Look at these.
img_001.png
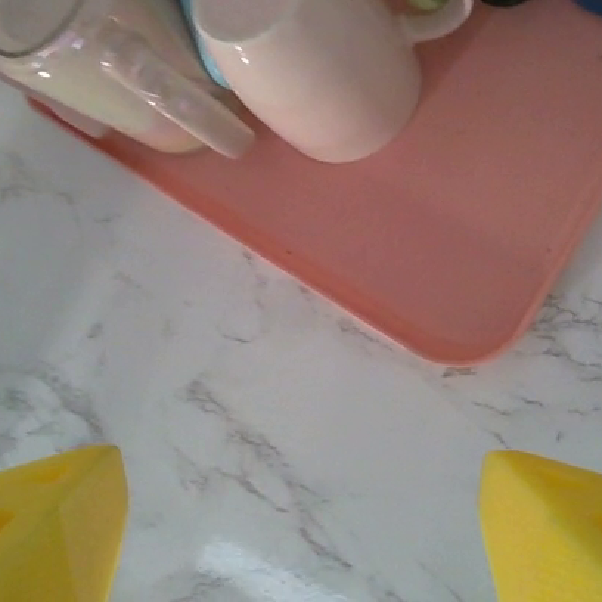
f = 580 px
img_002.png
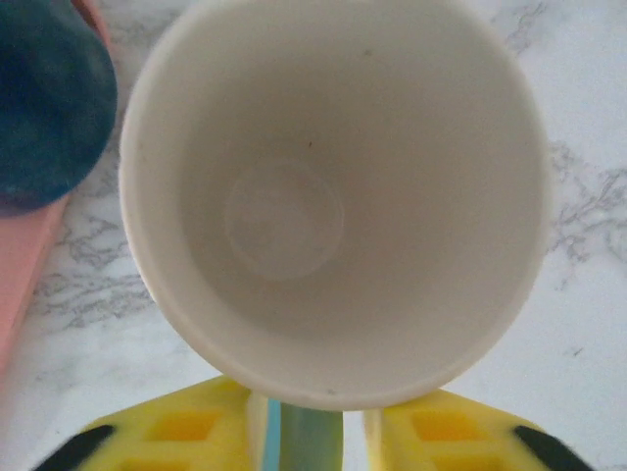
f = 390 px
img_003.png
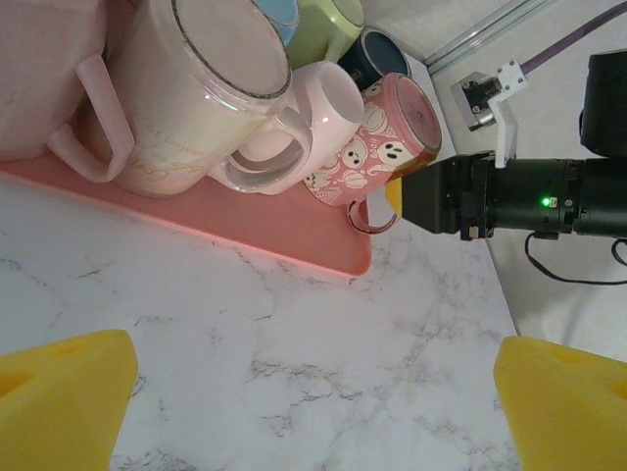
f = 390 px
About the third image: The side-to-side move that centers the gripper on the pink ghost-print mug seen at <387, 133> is 5.7 cm to the right.
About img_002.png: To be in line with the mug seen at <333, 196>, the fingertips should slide 0.7 cm to the right.
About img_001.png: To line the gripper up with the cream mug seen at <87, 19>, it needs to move 9.1 cm to the left.
